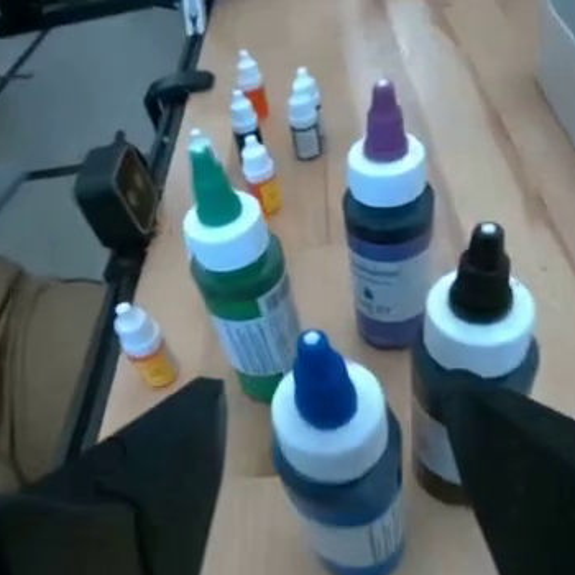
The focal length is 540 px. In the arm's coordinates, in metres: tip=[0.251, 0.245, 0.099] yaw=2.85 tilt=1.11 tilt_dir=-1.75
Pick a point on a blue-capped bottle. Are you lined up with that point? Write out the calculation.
Blue-capped bottle: at (337, 427)
Going straight down, the gripper lands at: (338, 389)
Error right in the picture ~ -0.003 m
Error up in the picture ~ -0.002 m
Picture right, in the arm's axes = (cos(yaw), sin(yaw)) = (cos(2.85), sin(2.85)) = (-0.958, 0.287)
Picture up, in the arm's axes = (-sin(yaw), cos(yaw)) = (-0.287, -0.958)
Move = error right * picture right + error up * picture up = -0.003 * (-0.958, 0.287) + (-0.002) * (-0.287, -0.958) = (0.003, 0.001) m
New position = tip + move = (0.251, 0.245) + (0.003, 0.001) = (0.254, 0.246) m
Length of the move = sqrt(0.003**2 + 0.001**2) = 0.003 m
Lined up (within 0.02 m)? 0.003 < 0.02, so yes
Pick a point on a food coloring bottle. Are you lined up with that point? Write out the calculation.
Food coloring bottle: at (475, 350)
Going straight down, the gripper lands at: (338, 389)
Error right in the picture ~ 0.033 m
Error up in the picture ~ 0.020 m
Picture right, in the arm's axes = (cos(yaw), sin(yaw)) = (cos(2.85), sin(2.85)) = (-0.958, 0.287)
Picture up, in the arm's axes = (-sin(yaw), cos(yaw)) = (-0.287, -0.958)
Move = error right * picture right + error up * picture up = 0.033 * (-0.958, 0.287) + 0.020 * (-0.287, -0.958) = (-0.037, -0.010) m
New position = tip + move = (0.251, 0.245) + (-0.037, -0.010) = (0.214, 0.235) m
Length of the move = sqrt((-0.037)**2 + (-0.010)**2) = 0.038 m
Lined up (within 0.02 m)? 0.038 >= 0.02, so no
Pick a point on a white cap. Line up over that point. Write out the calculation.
White cap: at (137, 327)
Going straight down, the gripper lands at: (338, 389)
Error right in the picture ~ -0.092 m
Error up in the picture ~ 0.085 m
Picture right, in the arm's axes = (cos(yaw), sin(yaw)) = (cos(2.85), sin(2.85)) = (-0.958, 0.287)
Picture up, in the arm's axes = (-sin(yaw), cos(yaw)) = (-0.287, -0.958)
Move = error right * picture right + error up * picture up = -0.092 * (-0.958, 0.287) + 0.085 * (-0.287, -0.958) = (0.064, -0.108) m
New position = tip + move = (0.251, 0.245) + (0.064, -0.108) = (0.315, 0.137) m
Length of the move = sqrt(0.064**2 + (-0.108)**2) = 0.126 m
Already lined up (within 0.02 m)? 0.126 >= 0.02, so no
